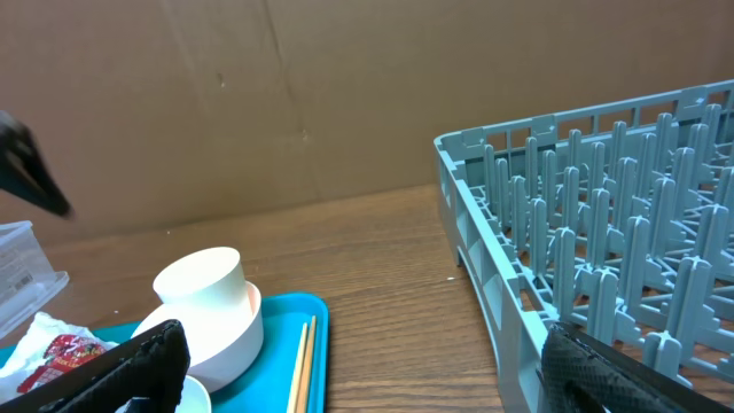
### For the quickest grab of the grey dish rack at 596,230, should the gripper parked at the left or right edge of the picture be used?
Right.

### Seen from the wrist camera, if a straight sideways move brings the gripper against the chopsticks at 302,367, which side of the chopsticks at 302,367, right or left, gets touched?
Right.

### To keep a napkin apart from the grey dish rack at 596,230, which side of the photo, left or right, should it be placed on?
Left.

